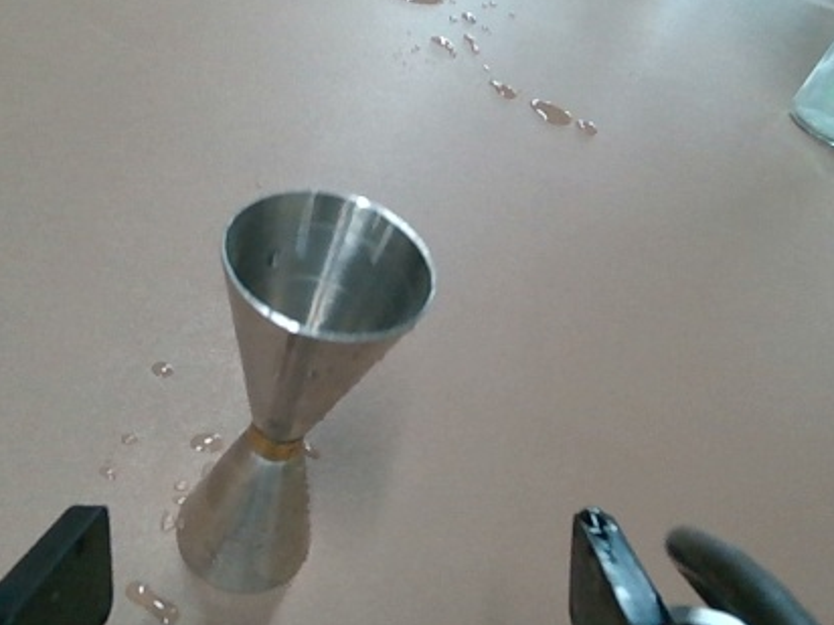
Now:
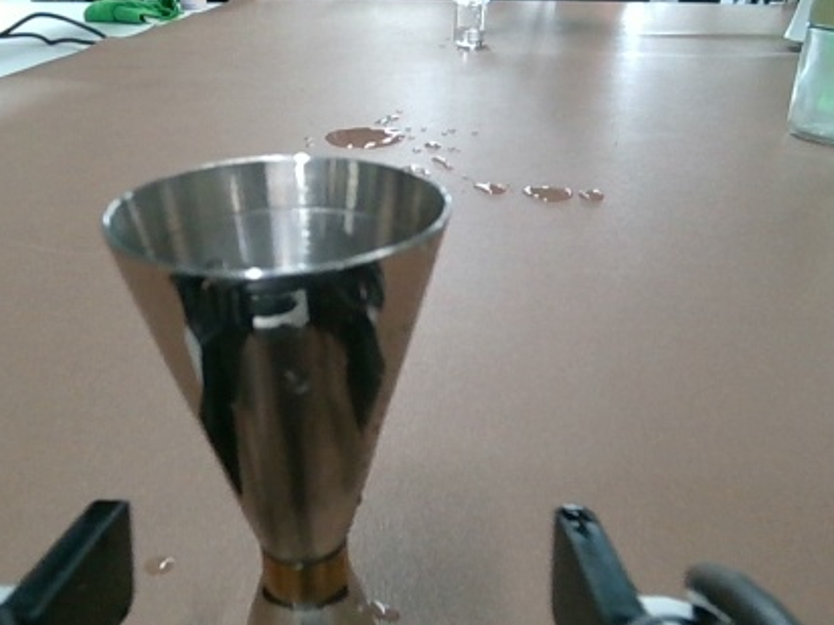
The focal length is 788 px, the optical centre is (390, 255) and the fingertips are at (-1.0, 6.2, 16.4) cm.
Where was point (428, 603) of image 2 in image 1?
[340, 453]
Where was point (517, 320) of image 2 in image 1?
[478, 239]
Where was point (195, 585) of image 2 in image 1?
[187, 389]
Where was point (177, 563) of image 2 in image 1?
[175, 369]
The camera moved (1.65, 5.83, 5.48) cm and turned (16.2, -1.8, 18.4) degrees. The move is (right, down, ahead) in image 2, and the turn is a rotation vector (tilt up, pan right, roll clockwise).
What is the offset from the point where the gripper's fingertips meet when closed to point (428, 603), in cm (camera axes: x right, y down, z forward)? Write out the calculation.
Same point in image 1: (340, 453)
Lens distortion: small
Corrected for the turn = (340, 453) rotated by (-16.2, 1.8, -18.4) degrees = (472, 714)
Disparity in y = 714 - 603 = 111 px
Pixels from centre = 714 - 255 = 459 px
Depth = (focal length · move down - pixels from centre · move ahead) / disparity = (788 · 5.83 - 459 · 5.48) / 111 = (4594.04 - 2515.32) / 111 = 2078.72 / 111 = 18.7 cm
Right of the camera = (x - centre x) · depth / focal length = (428 - 390) · 18.7 / 788 = 0.9 cm
Down from the camera = (y - centre y) · depth / focal length = (603 - 255) · 18.7 / 788 = 8.3 cm
Offset = (right, down, depth) - fingertips = (0.9, 8.3, 18.7) - (-1.0, 6.2, 16.4) = (1.9, 2.1, 2.3) cm
Between the fingers? no
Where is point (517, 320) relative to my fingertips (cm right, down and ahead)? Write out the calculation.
Same point in image 1: (478, 239)
Lens distortion: small
Corrected for the turn = (478, 239) rotated by (-16.2, 1.8, -18.4) degrees = (532, 430)
Disparity in y = 430 - 320 = 110 px
Pixels from centre = 430 - 255 = 175 px
Depth = (focal length · move down - pixels from centre · move ahead) / disparity = (788 · 5.83 - 175 · 5.48) / 110 = (4594.04 - 959) / 110 = 3635.04 / 110 = 33.0 cm
Right of the camera = (x - centre x) · depth / focal length = (517 - 390) · 33.0 / 788 = 5.3 cm
Down from the camera = (y - centre y) · depth / focal length = (320 - 255) · 33.0 / 788 = 2.7 cm
Offset = (right, down, depth) - fingertips = (5.3, 2.7, 33.0) - (-1.0, 6.2, 16.4) = (6.3, -3.5, 16.6) cm
Between the fingers? no
